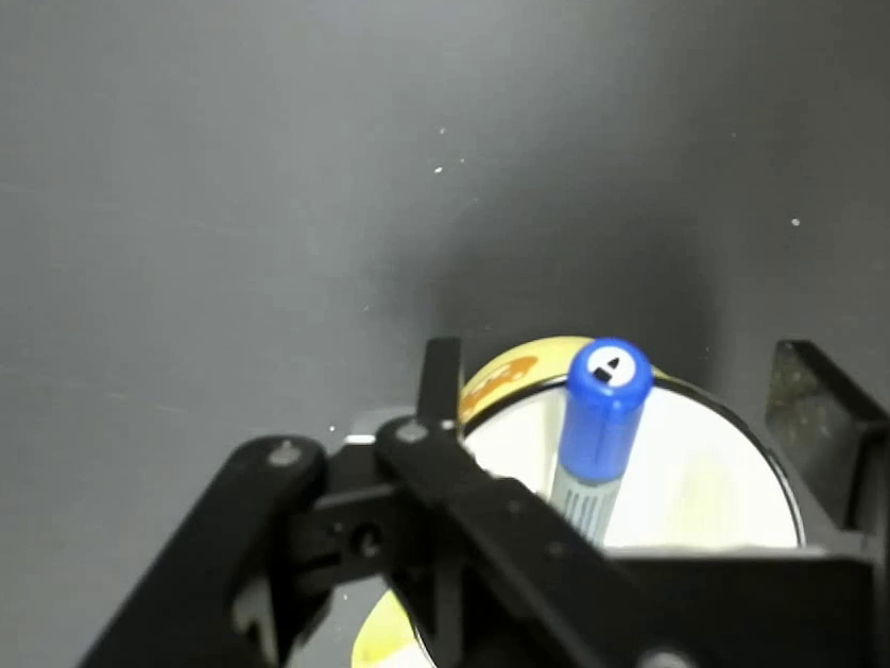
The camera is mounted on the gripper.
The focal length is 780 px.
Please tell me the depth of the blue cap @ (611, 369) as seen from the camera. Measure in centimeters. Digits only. 15.9
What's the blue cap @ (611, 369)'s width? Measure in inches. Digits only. 0.6
